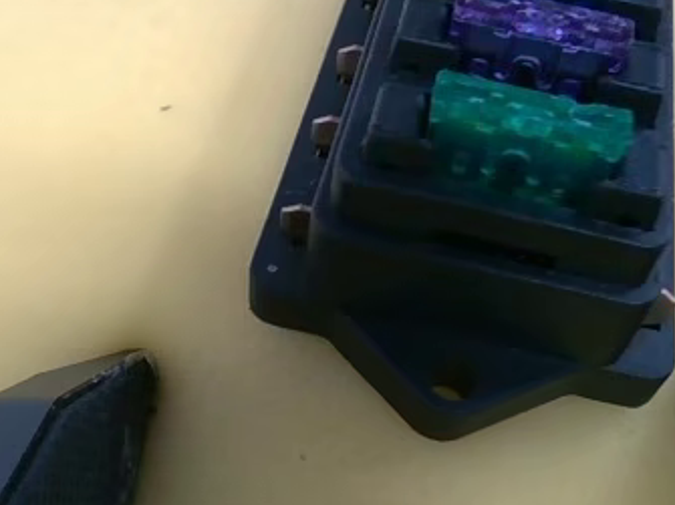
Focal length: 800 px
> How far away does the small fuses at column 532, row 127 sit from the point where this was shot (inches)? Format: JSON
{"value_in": 3.3}
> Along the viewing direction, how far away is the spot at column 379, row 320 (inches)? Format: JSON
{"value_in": 3.7}
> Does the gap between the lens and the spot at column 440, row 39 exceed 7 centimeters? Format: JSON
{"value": true}
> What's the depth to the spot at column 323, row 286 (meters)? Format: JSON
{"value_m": 0.094}
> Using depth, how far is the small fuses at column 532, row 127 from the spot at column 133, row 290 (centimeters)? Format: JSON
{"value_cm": 5.7}
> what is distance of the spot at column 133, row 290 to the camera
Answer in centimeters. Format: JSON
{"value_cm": 10.8}
